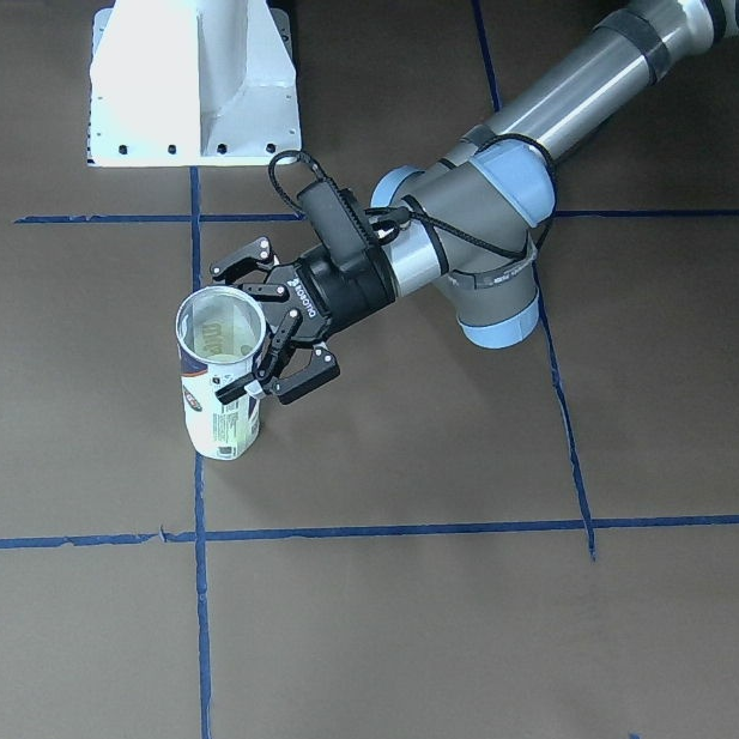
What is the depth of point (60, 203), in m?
1.001
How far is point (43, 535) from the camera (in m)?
0.828
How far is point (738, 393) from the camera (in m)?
0.931
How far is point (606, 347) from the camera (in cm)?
95.0
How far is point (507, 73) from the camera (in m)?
1.122
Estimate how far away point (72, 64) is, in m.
1.082
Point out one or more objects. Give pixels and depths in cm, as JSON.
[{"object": "yellow Wilson tennis ball", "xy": [213, 334], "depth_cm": 76.5}]
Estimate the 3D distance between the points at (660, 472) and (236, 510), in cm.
45.5
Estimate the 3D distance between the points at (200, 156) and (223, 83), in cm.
9.5
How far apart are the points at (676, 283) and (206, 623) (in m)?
0.687
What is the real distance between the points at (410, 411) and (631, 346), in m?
0.280
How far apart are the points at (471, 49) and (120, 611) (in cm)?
88.3
